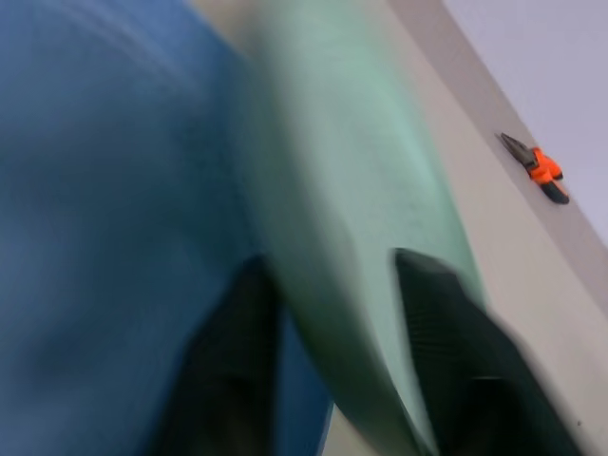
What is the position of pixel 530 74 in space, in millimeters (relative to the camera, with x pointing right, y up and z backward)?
(305, 210, -499)

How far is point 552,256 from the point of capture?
0.404 m

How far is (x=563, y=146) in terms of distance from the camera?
0.535 m

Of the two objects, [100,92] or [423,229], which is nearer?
[100,92]

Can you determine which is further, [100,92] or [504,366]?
[100,92]

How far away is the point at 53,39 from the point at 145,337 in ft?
0.337

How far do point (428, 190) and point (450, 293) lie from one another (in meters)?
0.157

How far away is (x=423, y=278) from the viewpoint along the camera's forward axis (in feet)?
0.270

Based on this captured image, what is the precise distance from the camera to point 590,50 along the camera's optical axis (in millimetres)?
458

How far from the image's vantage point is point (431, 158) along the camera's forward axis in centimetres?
26.2

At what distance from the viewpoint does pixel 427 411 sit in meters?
0.069

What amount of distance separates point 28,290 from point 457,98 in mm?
409

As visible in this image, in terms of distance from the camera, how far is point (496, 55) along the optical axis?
0.503m

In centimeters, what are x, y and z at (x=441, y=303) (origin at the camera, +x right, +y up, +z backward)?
(2.7, -1.5, -7.4)

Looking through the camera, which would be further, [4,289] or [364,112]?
[364,112]

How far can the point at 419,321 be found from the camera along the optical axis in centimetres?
7.5

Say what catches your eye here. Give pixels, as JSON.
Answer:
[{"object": "green plate", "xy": [352, 200]}]

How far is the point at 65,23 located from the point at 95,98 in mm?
30
